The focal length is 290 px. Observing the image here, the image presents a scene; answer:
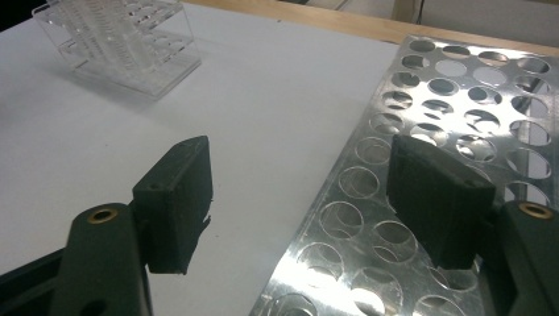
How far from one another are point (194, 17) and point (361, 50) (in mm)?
264

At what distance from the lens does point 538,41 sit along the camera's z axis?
1525mm

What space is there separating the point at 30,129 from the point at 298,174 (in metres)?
0.29

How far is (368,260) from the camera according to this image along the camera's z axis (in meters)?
0.12

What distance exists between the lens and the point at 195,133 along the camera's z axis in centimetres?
28.0

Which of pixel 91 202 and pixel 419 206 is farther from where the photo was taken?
pixel 91 202

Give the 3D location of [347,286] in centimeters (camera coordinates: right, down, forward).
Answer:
(2.7, 5.1, 11.4)

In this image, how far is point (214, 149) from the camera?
10.44 inches

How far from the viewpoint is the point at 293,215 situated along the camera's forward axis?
8.54 inches

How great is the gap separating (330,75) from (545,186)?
0.23 metres

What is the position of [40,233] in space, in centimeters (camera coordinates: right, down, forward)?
(-18.6, 5.9, 22.1)

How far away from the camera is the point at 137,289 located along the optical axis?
5.0 centimetres

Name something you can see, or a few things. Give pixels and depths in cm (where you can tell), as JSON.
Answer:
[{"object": "clear rack", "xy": [119, 40]}, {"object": "perforated metal rack", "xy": [429, 84], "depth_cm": 18.9}]

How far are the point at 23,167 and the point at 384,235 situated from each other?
32.0 cm

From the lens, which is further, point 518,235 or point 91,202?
point 91,202

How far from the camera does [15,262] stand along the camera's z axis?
20.7 cm

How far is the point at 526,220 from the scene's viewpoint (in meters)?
0.06

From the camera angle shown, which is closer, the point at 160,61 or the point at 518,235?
the point at 518,235
